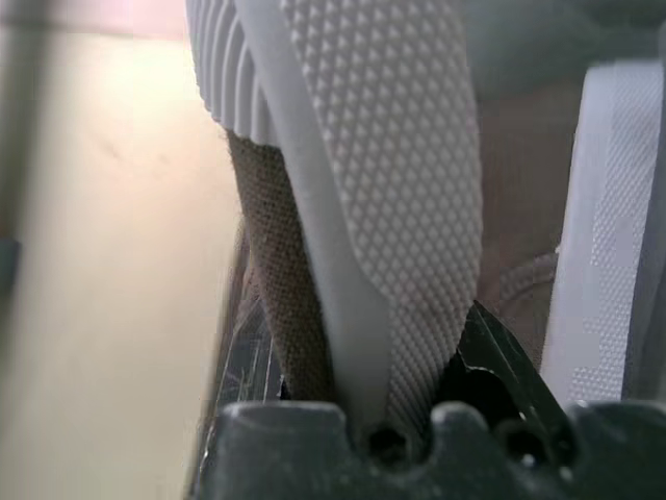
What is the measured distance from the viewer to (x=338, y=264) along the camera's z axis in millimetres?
55

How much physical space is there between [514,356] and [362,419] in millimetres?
26

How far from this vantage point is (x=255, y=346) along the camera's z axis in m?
0.07

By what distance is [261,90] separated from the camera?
55 mm

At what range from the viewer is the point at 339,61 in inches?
2.07

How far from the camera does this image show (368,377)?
5.9 cm

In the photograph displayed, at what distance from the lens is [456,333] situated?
62mm

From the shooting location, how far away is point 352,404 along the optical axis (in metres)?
0.06

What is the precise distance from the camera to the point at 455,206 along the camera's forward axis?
5.6 centimetres

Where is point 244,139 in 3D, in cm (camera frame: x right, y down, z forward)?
(-1.2, -1.6, 5.8)

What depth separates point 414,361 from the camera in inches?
2.37

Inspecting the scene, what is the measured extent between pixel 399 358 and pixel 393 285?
11mm

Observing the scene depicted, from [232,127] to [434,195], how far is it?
3.0 cm

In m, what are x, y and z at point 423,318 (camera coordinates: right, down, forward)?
(0.013, 0.010, 0.058)

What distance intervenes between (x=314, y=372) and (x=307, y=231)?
0.81 inches

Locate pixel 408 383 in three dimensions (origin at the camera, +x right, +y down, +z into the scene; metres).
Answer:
(0.012, 0.020, 0.061)

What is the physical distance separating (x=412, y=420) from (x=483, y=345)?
16 millimetres

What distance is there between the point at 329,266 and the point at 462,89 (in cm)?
2.9
